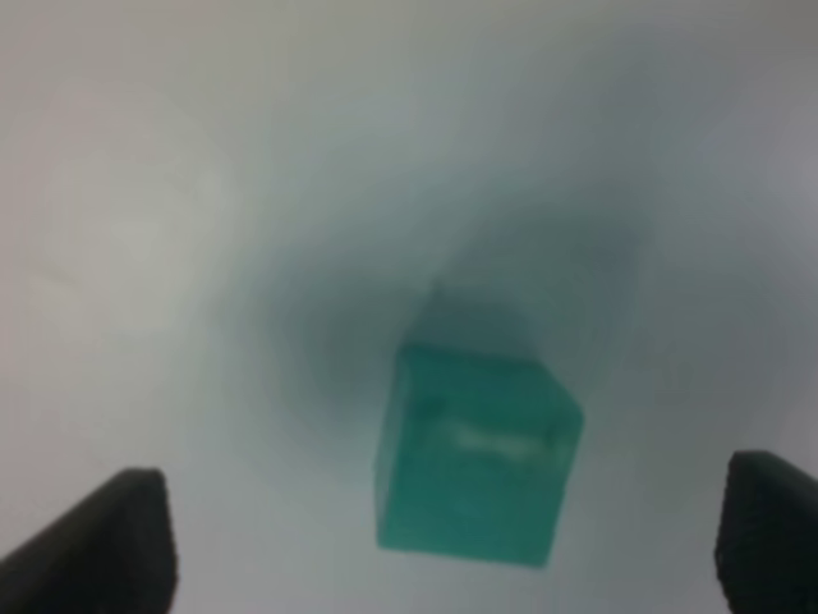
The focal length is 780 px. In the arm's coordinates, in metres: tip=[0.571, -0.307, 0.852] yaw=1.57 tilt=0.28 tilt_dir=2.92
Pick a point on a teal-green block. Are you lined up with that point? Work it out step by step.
Teal-green block: at (476, 450)
Where the gripper would land: (393, 396)
Offset right in the image: about 0.016 m
Offset up in the image: about -0.007 m
Image right, in the arm's axes = (cos(yaw), sin(yaw)) = (cos(1.57), sin(1.57)) = (0.001, 1.000)
Image up, in the arm's axes = (-sin(yaw), cos(yaw)) = (-1.000, 0.001)
Move = offset right * image right + offset up * image up = 0.016 * (0.001, 1.000) + (-0.007) * (-1.000, 0.001) = (0.007, 0.016) m
Goal = tip + move = (0.571, -0.307) + (0.007, 0.016) = (0.578, -0.291) m
Distance to move = sqrt(0.007^2 + 0.016^2) = 0.017 m
Lined up (within 0.02 m)? 0.017 < 0.02, so yes
